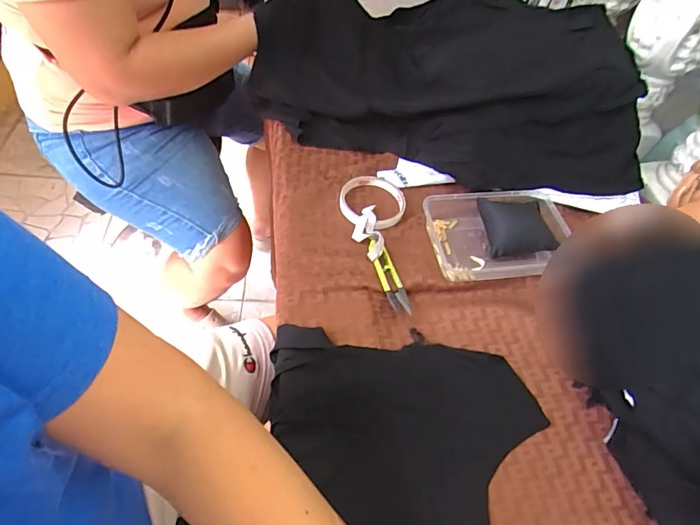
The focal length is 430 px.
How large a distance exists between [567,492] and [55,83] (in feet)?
2.78

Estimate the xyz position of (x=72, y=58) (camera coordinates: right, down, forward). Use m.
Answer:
(-0.347, -0.255, 0.543)

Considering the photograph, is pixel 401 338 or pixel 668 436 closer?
pixel 668 436

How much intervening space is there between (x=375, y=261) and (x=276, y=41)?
51.5 centimetres

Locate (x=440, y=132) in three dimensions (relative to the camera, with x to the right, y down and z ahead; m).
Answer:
(0.131, -0.187, 0.625)

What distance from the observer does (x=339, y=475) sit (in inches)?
15.54

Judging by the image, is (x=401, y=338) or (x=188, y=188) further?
(x=188, y=188)

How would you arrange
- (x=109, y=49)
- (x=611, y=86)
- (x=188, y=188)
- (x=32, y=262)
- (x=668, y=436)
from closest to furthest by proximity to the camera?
(x=32, y=262)
(x=668, y=436)
(x=109, y=49)
(x=611, y=86)
(x=188, y=188)

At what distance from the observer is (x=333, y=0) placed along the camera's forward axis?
69.3 cm

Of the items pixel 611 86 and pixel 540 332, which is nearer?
pixel 540 332

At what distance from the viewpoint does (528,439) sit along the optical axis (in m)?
0.43

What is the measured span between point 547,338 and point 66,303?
0.47 meters

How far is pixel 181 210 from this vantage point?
0.75m

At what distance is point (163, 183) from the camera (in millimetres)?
740

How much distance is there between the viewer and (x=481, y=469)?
0.41 meters

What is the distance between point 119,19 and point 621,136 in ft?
2.23

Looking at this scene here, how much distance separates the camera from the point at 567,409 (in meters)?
0.46

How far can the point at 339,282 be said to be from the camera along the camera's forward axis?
1.616ft

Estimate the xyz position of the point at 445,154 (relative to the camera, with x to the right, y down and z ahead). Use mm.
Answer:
(135, -153, 613)

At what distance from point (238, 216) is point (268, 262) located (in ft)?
1.58

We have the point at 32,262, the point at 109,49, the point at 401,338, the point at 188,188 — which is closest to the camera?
the point at 32,262

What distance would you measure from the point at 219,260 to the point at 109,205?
21.1cm

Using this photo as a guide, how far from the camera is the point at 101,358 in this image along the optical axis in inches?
9.25
